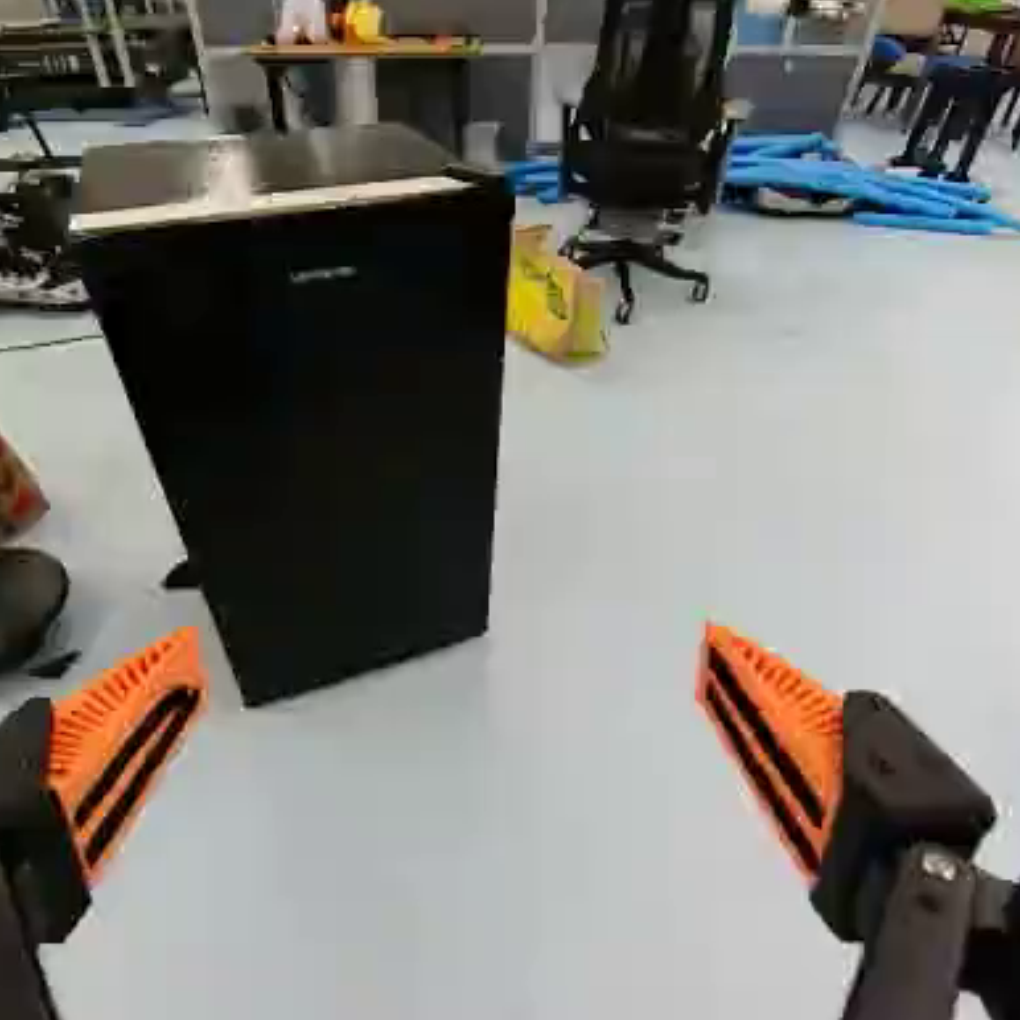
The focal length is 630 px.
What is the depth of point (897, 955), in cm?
9.0
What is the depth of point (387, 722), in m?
1.03
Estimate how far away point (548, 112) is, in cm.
318.7
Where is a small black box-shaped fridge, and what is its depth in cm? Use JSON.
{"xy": [299, 291], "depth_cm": 65.8}
